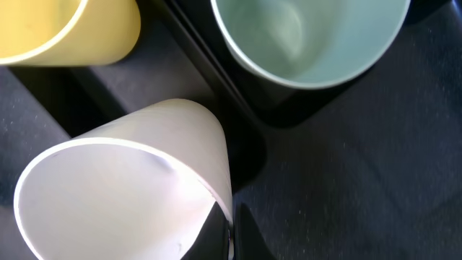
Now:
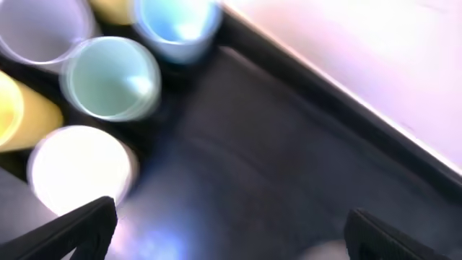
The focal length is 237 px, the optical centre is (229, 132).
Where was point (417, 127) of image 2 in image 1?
out of view
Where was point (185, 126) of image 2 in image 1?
[345, 109]
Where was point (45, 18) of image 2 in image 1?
out of view
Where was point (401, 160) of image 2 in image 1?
out of view
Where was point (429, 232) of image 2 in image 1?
out of view
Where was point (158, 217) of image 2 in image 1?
hidden
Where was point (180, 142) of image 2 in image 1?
[327, 133]
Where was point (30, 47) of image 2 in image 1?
out of view
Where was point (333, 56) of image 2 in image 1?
out of view
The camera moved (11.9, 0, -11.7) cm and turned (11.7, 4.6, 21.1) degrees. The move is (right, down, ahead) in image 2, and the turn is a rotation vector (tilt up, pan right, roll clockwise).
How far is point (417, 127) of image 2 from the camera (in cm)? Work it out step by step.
Same point in image 1: out of view, so can't triangulate
Depth by eye ≈ 27.8 cm
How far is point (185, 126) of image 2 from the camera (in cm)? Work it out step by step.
Same point in image 1: (345, 109)
Lens distortion: small
Corrected for the turn = (345, 109) rotated by (-11.7, -4.6, -21.1) degrees = (315, 121)
Disparity in x = 315 - 185 = 130 px
Pixels from centre = 315 - 229 = 86 px
Depth = (focal length × move right - pixels from centre × move ahead) / disparity = (237 × 11.9 - 86 × (-11.7)) / 130 = (2820.3 - (-1006.2)) / 130 = 3826.5 / 130 = 29.4 cm
